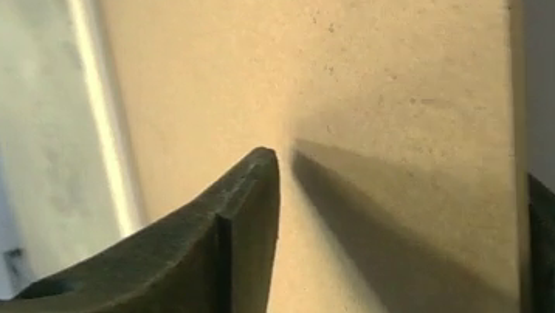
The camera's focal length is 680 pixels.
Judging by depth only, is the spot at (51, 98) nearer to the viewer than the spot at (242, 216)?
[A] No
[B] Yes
A
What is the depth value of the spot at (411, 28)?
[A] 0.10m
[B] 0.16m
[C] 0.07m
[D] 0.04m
A
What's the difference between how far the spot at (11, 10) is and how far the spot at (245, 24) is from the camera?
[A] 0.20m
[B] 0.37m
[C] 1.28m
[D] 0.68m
B
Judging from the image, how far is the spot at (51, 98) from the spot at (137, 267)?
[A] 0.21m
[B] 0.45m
B
